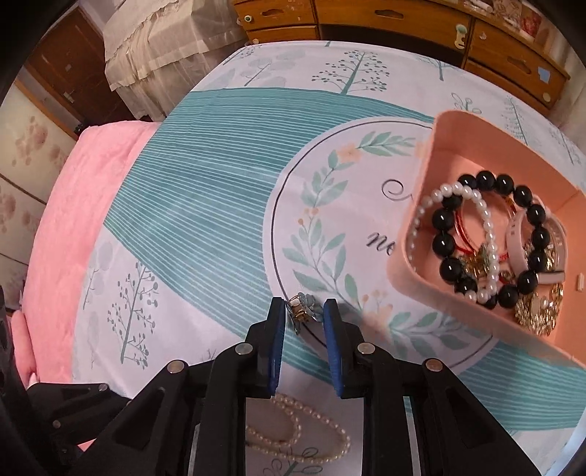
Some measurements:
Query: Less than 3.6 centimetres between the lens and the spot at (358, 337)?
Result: no
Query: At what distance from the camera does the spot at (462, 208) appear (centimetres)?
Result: I'd estimate 12.7 centimetres.
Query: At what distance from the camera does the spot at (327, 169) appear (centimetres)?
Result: About 15.8 centimetres from the camera.
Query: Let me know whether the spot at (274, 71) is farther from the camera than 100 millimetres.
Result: yes
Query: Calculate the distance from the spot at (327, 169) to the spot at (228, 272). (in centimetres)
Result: Straight line: 10.4 centimetres.
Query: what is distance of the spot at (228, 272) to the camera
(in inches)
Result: Looks like 6.0 inches.
